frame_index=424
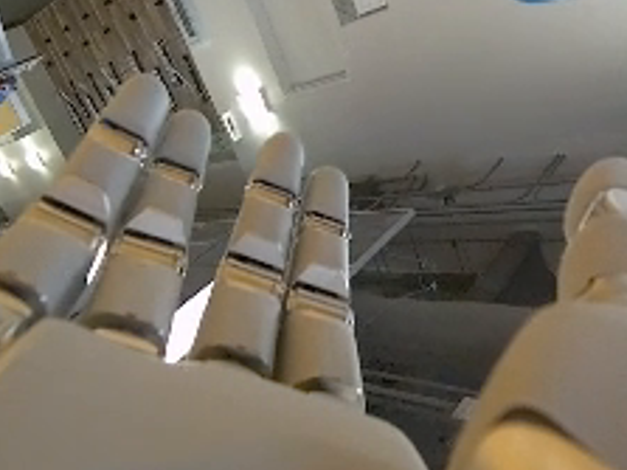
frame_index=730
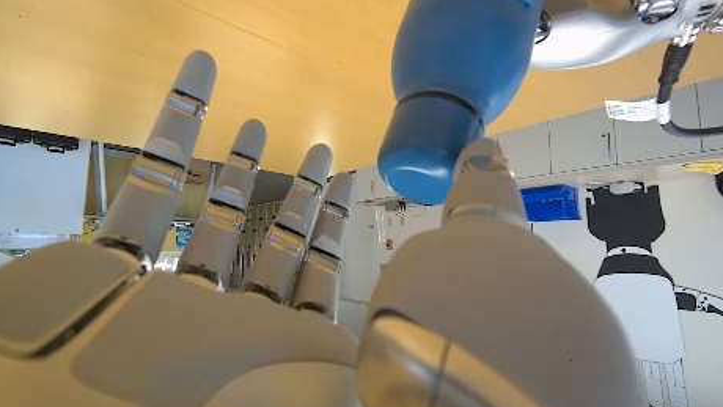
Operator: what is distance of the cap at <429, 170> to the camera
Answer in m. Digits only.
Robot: 0.14
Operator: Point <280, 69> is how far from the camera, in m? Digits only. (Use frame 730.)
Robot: 0.77
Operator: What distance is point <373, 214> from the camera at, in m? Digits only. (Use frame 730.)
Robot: 5.55
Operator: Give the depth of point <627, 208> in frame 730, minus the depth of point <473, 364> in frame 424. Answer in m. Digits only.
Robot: -0.54
